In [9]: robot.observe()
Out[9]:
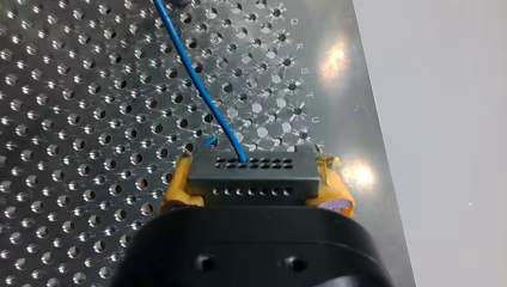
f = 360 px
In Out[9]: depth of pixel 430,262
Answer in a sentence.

Pixel 430,262 sits about 305 mm away.

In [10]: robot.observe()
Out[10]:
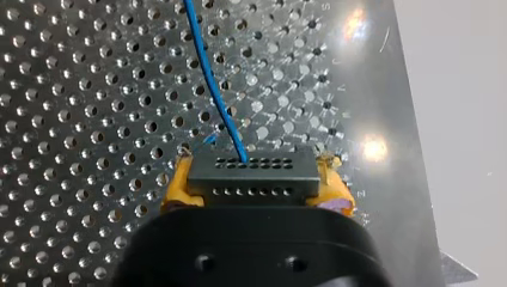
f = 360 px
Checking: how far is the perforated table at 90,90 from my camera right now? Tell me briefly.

275 mm or so.

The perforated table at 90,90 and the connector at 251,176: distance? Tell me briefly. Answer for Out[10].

Around 209 mm.

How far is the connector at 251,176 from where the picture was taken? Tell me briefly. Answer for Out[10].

About 116 mm.

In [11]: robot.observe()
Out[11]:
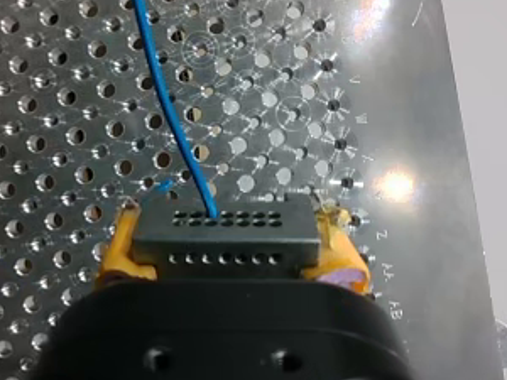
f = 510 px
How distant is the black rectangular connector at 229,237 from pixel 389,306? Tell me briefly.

Approximately 187 mm.

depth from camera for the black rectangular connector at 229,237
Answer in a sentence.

The depth is 116 mm.

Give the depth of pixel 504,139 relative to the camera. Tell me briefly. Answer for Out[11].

Maybe 285 mm.

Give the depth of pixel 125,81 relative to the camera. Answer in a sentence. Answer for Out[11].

The camera is 264 mm from pixel 125,81.

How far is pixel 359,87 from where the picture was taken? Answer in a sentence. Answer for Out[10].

The depth is 277 mm.

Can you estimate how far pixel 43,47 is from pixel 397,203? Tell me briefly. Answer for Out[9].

Roughly 317 mm.

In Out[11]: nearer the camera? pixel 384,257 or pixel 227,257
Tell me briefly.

Should be pixel 227,257.

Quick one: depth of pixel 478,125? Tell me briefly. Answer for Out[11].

Around 284 mm.

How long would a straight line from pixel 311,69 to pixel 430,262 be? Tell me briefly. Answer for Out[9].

Close to 191 mm.

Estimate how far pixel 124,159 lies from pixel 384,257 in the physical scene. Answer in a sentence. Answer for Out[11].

I'd say 148 mm.

